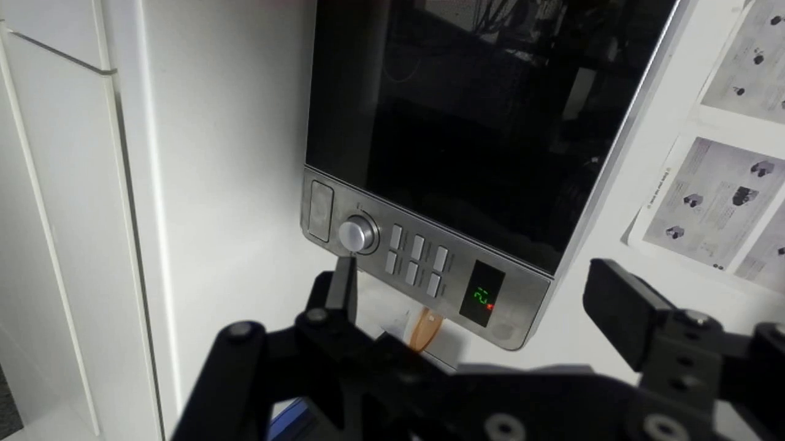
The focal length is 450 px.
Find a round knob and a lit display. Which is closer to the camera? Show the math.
Round knob: pixel (357, 234), depth: about 37.1 cm
Lit display: pixel (482, 294), depth: about 32.7 cm
Comparison: 32.7 < 37.1
Answer: lit display
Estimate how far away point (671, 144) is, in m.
0.569
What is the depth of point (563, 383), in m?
0.098
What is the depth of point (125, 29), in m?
0.260
